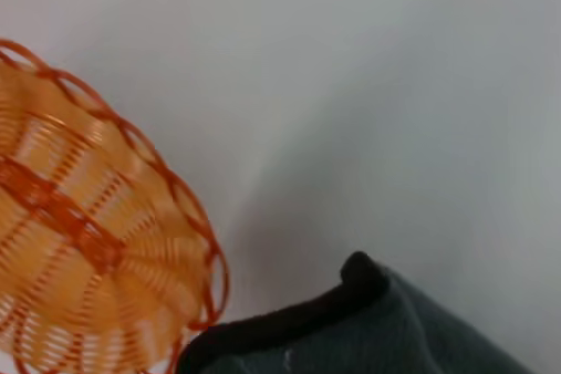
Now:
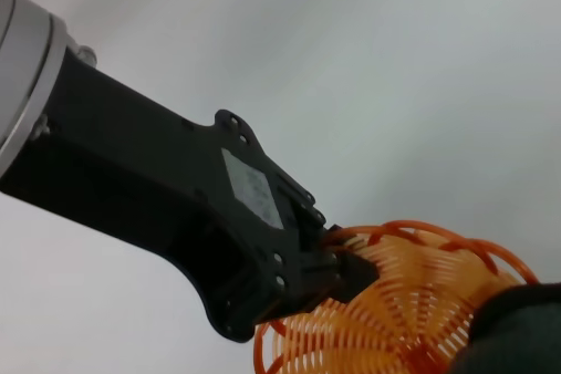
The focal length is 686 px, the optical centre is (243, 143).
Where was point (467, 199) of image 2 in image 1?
[107, 83]
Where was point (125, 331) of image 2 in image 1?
out of view
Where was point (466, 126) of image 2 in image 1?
[97, 19]
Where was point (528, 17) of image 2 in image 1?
out of view
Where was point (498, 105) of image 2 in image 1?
out of view
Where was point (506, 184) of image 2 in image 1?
[137, 62]
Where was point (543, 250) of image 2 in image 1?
[175, 111]
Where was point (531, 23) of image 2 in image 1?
out of view
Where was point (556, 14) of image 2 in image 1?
out of view
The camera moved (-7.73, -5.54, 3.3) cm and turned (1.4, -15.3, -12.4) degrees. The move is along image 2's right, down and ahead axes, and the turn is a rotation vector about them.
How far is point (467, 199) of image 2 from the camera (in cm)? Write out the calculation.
In image 1: (107, 83)
Lens distortion: small
With the camera's turn undone = (107, 83) rotated by (-1.4, 15.3, 12.4) degrees = (305, 93)
Parallax in x = 305 - 467 = -162 px
Pixels from centre = 305 - 243 = 62 px
Depth = (focal length * move right - pixels from centre * move ahead) / parallax = (686 * (-7.73) - 62 * 3.3) / (-162) = (-5302.78 - 204.6) / (-162) = -5507.38 / (-162) = 34.0 cm
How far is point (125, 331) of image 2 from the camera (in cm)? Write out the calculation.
In image 1: out of view, so can't triangulate
Estimated depth ≈ 41.2 cm
